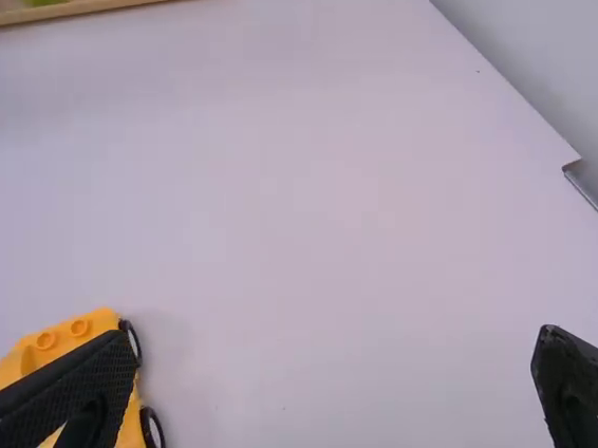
By my estimate, the yellow car is 8 inches from the camera.
Centering the tool tip on the yellow car calls for a sideways translation of 6 inches left.
